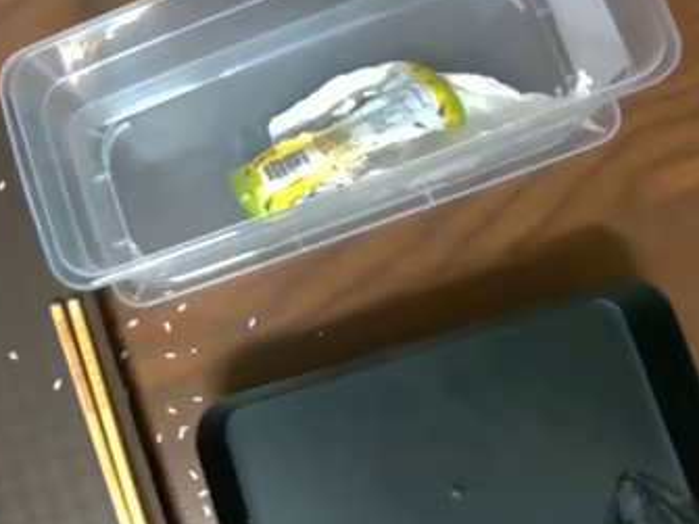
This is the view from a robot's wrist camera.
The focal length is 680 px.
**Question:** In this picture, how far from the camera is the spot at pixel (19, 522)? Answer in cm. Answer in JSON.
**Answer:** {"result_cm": 39.8}

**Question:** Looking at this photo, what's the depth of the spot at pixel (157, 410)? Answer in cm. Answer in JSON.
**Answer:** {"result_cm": 41.0}

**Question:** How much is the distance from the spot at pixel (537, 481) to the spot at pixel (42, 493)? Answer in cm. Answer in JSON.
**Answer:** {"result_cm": 30.0}

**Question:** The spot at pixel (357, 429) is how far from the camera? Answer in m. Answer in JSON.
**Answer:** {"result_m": 0.406}

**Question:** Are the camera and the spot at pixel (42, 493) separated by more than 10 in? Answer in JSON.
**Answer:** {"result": true}

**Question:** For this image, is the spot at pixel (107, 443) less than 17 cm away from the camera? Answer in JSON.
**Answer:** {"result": false}

